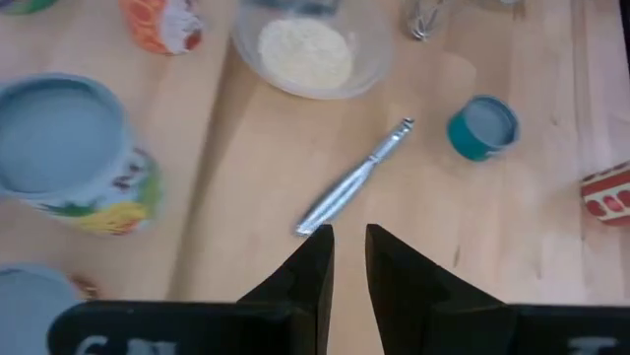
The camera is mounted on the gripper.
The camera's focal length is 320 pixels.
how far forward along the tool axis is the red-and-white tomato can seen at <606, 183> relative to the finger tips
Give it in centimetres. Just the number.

21.9

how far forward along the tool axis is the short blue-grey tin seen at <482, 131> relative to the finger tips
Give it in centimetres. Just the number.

23.3

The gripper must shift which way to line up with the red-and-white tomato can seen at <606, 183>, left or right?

right

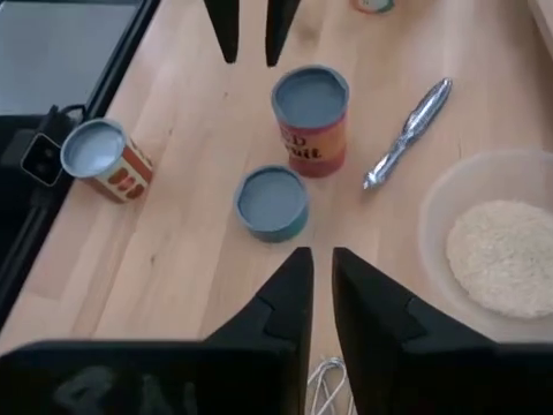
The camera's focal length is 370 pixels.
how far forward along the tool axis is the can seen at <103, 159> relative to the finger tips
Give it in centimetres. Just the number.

24.3

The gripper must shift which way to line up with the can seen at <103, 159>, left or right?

left

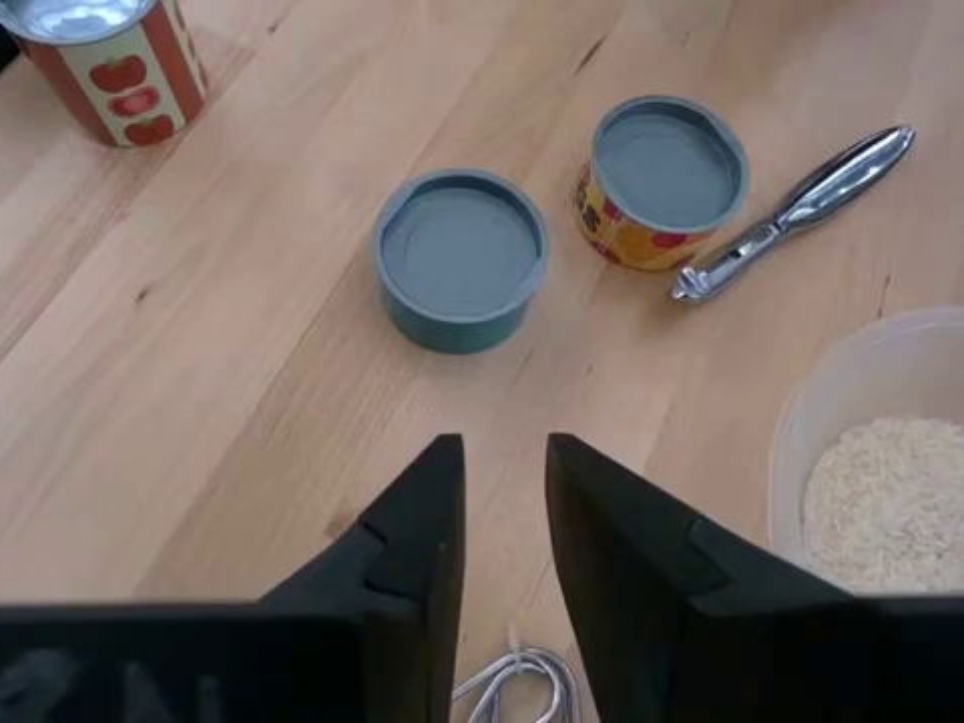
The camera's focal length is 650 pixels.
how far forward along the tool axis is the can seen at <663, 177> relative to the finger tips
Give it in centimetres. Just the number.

17.2

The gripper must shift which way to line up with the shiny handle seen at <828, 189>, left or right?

right

